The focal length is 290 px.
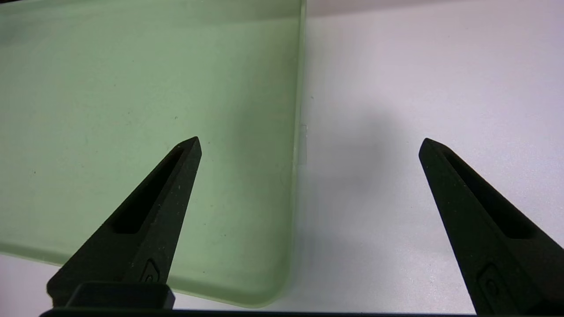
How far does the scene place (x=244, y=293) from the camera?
0.753 ft

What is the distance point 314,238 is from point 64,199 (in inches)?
10.03

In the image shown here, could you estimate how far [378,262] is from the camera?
0.204m

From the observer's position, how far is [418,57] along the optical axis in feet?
0.679

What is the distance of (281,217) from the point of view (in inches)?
8.85

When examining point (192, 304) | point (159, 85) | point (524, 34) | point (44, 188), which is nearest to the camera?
point (524, 34)

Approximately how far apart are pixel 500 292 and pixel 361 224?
0.134m

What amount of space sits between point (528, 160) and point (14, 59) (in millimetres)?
499

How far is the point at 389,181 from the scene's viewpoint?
0.676 ft

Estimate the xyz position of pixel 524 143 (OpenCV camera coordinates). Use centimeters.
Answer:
(15.6, -1.2, 18.5)

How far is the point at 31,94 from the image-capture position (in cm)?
31.1

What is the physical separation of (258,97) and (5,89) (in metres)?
0.311

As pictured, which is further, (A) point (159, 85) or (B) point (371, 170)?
(A) point (159, 85)

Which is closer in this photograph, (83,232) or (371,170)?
(371,170)

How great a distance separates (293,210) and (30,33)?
0.358m

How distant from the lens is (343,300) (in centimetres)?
20.9

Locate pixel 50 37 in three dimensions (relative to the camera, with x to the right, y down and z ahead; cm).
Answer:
(-25.6, -13.7, 31.1)

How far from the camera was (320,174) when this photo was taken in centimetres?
21.9

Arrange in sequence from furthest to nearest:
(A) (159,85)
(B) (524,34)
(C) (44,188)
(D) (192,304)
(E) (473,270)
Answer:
(C) (44,188) > (A) (159,85) > (D) (192,304) > (B) (524,34) > (E) (473,270)

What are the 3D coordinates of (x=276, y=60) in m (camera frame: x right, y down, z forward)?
(-0.006, -0.083, 0.234)

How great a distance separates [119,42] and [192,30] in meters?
0.083

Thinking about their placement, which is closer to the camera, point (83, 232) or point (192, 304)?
point (192, 304)

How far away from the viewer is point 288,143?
227 millimetres
